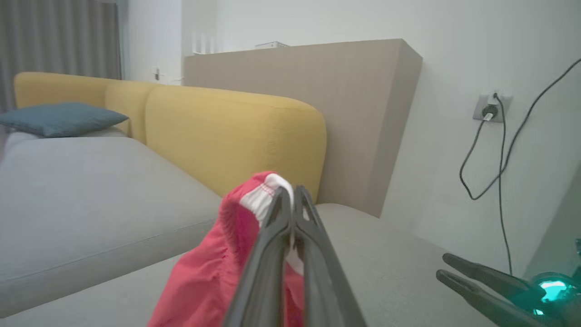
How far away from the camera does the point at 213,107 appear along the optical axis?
80.4 centimetres

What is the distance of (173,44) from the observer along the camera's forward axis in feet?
5.39

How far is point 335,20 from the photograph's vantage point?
1.01 metres

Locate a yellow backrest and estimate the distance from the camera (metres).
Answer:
(236, 131), 0.702 metres

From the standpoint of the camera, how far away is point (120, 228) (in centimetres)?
48.5

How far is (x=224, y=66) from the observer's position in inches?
48.80

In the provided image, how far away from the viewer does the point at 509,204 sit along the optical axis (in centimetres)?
66.4

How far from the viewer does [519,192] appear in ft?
2.12

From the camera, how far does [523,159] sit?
2.073 ft

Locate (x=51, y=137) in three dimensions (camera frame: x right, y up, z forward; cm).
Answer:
(-121.3, 18.2, 106.4)

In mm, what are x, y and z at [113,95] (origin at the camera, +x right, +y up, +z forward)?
(-1489, 658, 1813)

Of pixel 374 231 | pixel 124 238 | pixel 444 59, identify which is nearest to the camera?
pixel 124 238

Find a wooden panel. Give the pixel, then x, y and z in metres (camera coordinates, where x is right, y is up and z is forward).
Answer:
[362, 91], at (0.237, 0.269, 0.720)

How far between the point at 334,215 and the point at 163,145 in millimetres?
973

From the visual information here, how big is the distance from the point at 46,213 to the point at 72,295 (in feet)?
1.01

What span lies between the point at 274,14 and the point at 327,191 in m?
1.10

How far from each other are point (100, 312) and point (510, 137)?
103.3cm

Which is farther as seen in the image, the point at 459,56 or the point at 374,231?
the point at 459,56

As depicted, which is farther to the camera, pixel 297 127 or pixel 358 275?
pixel 297 127
